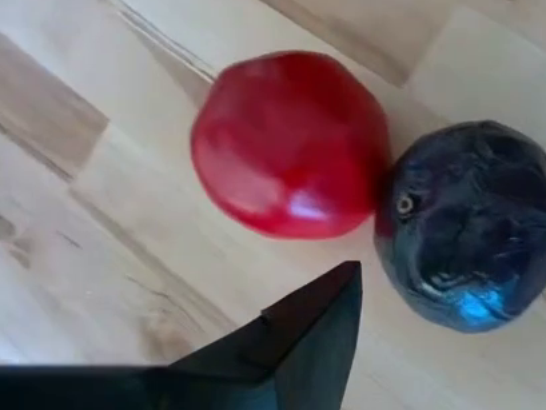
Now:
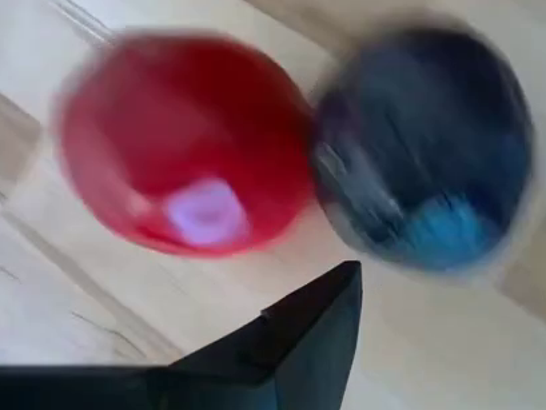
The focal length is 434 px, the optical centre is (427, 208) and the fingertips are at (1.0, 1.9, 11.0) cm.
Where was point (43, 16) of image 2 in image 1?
[110, 24]
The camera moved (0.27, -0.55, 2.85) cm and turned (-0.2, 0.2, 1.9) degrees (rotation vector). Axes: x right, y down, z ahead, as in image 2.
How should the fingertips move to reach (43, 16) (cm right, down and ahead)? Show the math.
In image 1: (110, 24)
Lens distortion: small
Corrected for the turn = (110, 24) rotated by (0.2, -0.2, -1.9) degrees = (101, 32)
Disparity in x = 101 - 43 = 58 px
Pixels from centre = 101 - 427 = -326 px
Depth = (focal length * move right - pixels from centre * move ahead) / disparity = (434 * 0.27 - (-326) * 2.85) / 58 = (117.18 - (-929.1)) / 58 = 1046.28 / 58 = 18.0 cm
Right of the camera: about -16.1 cm
Down from the camera: about -8.1 cm
Offset = (right, down, depth) - fingertips = (-16.1, -8.1, 18.0) - (1.0, 1.9, 11.0) = (-17.1, -10.0, 7.0) cm
Between the fingers? no
